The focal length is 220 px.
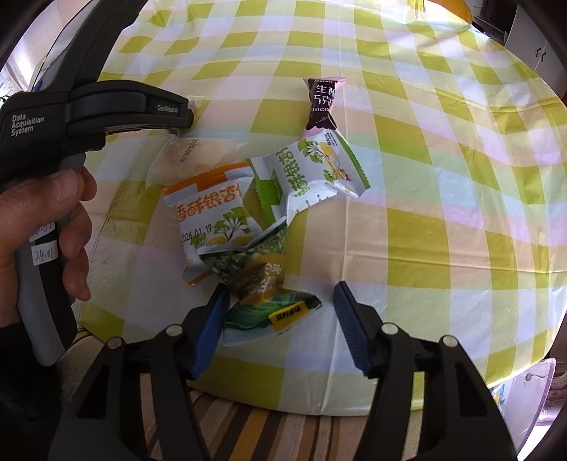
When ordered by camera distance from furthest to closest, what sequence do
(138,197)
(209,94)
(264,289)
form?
1. (209,94)
2. (138,197)
3. (264,289)

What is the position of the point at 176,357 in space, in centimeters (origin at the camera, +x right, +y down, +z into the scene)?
(-3.7, 4.3, 6.1)

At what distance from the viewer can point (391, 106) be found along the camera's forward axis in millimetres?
192

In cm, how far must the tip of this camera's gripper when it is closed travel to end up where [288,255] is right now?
2.4

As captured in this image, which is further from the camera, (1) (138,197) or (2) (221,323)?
(1) (138,197)

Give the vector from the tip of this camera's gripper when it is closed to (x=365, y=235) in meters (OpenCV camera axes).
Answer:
(0.053, -0.035, 0.007)

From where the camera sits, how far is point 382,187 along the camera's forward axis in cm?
15.0

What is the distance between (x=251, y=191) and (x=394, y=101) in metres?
0.208

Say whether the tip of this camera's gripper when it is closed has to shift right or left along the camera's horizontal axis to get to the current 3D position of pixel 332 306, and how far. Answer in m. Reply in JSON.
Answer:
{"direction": "right", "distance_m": 0.028}

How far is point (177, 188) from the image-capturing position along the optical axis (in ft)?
0.408

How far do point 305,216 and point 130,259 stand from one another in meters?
0.132

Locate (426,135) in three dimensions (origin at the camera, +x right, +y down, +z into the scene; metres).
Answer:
(0.151, -0.103, 0.176)

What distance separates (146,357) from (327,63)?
34.2cm

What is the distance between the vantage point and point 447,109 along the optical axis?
19.3cm

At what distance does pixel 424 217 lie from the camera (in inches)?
5.54

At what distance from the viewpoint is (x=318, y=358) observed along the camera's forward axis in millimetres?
110

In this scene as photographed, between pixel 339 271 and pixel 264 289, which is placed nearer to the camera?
pixel 264 289

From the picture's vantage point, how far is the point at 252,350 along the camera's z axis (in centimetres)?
11.2

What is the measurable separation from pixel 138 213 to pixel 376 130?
0.220 metres

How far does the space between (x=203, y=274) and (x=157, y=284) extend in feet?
0.132

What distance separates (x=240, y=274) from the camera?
9.7 centimetres

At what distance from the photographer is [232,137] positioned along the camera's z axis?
0.170 metres

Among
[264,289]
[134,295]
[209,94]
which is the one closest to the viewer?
[264,289]

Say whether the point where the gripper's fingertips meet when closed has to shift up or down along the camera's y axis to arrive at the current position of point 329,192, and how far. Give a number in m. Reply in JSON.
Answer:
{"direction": "up", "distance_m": 0.062}

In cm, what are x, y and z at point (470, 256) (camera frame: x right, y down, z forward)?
(15.2, 1.8, 12.8)

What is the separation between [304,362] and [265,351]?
0.90 inches
